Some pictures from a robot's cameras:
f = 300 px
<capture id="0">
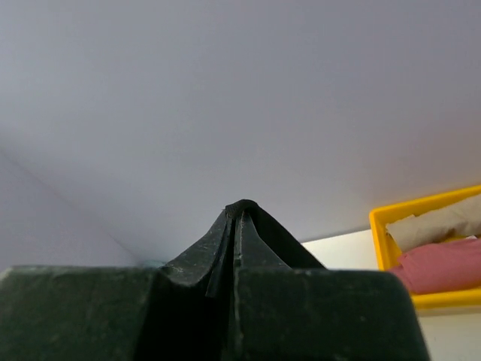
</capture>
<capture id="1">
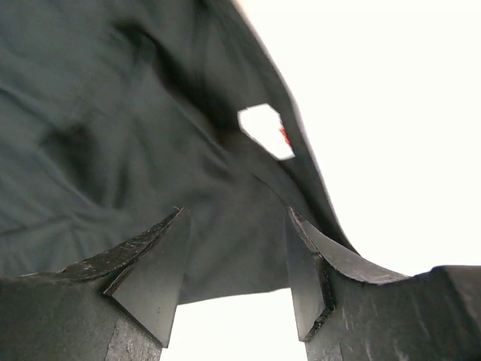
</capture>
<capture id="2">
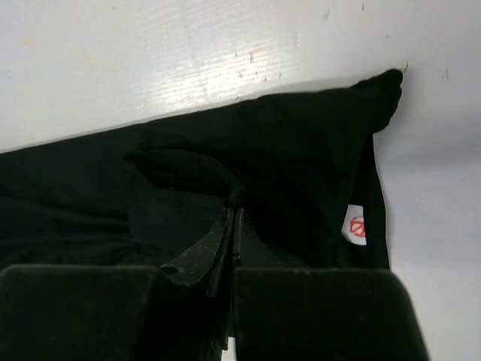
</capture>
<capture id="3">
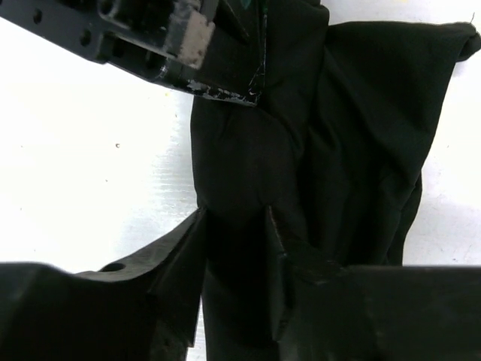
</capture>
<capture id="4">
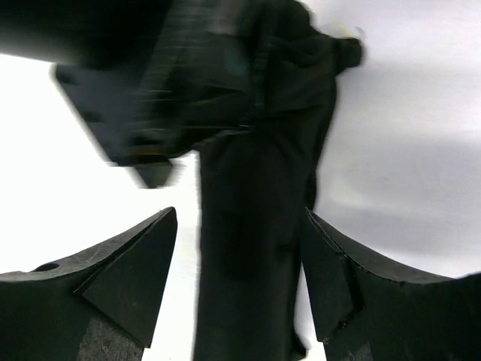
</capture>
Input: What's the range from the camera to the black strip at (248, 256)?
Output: 17.2 centimeters
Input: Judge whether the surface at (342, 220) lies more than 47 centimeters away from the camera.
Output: Nope
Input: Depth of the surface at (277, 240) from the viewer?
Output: 17.7 centimeters
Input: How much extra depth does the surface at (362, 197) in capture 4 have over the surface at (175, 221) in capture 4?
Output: 3.7 centimeters
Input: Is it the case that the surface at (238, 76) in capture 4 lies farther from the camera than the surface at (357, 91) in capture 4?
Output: Nope
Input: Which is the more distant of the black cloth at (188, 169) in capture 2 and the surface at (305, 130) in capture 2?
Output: The black cloth at (188, 169) in capture 2
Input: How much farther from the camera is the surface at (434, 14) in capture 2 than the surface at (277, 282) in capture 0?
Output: 12.1 centimeters
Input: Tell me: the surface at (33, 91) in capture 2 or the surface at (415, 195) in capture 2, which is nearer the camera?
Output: The surface at (415, 195) in capture 2
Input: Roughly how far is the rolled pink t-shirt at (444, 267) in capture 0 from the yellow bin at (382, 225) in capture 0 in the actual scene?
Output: 18.3 centimeters
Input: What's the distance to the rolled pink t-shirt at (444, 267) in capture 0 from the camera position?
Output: 53.7 centimeters
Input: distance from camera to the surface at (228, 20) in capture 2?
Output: 19.0 centimeters
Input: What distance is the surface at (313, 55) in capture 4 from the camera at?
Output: 14.5 centimeters
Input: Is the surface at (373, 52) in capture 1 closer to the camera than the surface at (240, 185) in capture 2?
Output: Yep
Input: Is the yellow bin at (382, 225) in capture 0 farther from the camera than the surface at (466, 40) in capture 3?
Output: Yep
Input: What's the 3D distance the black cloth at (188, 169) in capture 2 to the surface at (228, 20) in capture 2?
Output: 10.7 centimeters
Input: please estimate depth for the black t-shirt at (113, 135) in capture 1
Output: 22.8 centimeters
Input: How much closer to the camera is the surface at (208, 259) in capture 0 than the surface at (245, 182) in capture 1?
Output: 12.0 centimeters
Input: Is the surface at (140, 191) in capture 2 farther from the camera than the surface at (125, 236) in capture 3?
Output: Yep
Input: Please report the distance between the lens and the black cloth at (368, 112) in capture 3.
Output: 15.4 centimeters
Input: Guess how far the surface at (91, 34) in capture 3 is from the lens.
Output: 6.5 centimeters
